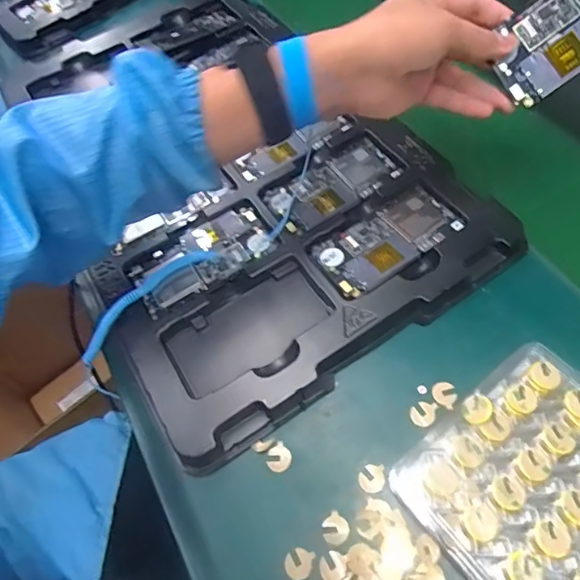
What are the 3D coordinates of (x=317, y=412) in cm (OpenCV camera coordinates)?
(2.2, 9.3, 37.4)

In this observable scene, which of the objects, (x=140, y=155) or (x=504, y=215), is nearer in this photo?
(x=140, y=155)

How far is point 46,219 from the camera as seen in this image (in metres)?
0.351

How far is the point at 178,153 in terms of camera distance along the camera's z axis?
0.346 meters

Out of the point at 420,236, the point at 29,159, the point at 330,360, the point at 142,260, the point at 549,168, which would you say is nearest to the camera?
the point at 29,159

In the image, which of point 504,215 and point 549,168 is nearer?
point 504,215

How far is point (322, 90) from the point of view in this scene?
0.358 meters

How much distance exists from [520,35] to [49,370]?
958mm

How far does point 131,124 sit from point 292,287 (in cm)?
17.8

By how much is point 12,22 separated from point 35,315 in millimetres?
476

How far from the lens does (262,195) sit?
477mm

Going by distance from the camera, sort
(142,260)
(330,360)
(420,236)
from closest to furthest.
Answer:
(330,360) < (420,236) < (142,260)

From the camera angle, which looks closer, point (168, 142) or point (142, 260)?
point (168, 142)

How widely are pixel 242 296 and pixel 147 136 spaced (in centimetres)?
15.6

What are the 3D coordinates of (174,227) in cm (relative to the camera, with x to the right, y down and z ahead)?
(-11.0, -6.2, 48.1)

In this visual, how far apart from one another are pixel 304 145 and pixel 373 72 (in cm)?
15.0

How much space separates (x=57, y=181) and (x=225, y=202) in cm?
17.0

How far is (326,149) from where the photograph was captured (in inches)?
19.63

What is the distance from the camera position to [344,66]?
1.142ft

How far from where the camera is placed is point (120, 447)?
0.548 meters

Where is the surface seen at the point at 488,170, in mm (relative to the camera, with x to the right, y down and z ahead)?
(221, -133, 522)

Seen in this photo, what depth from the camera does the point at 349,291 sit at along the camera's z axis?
402 mm

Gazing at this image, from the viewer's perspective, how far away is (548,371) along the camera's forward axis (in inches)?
12.88
